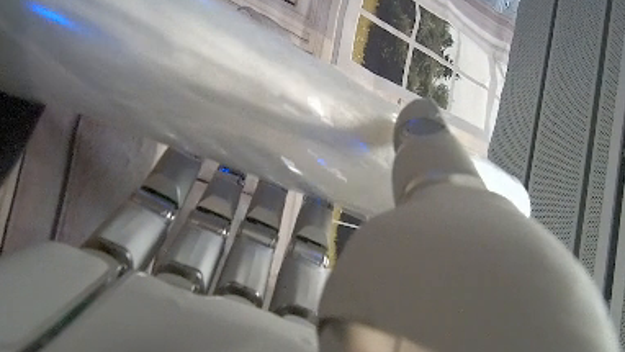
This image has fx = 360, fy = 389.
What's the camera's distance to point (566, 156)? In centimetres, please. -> ~143.1cm
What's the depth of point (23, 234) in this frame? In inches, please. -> ~15.7in
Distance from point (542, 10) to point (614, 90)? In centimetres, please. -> ~55.1cm
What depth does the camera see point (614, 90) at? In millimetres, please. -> ~1395mm
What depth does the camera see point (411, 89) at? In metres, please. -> ~0.721m
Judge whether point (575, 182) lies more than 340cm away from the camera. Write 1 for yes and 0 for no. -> 0
